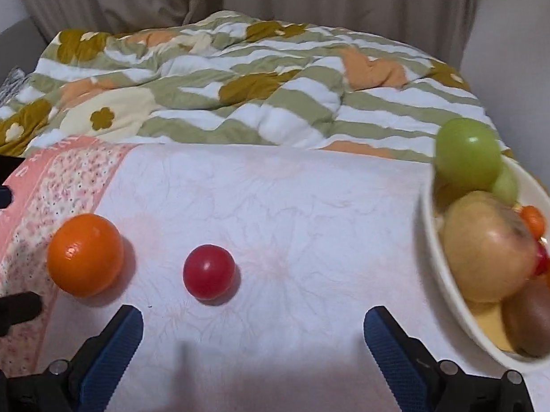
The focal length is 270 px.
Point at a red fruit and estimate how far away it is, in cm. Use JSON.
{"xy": [209, 272], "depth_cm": 15.3}
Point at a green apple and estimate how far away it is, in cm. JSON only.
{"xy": [469, 162], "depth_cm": 13.1}
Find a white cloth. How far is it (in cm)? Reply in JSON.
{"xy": [295, 206], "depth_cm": 19.9}
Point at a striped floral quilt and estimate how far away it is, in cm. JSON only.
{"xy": [251, 86], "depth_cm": 56.5}
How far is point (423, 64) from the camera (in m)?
0.638
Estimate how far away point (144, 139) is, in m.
0.535
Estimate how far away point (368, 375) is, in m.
0.136
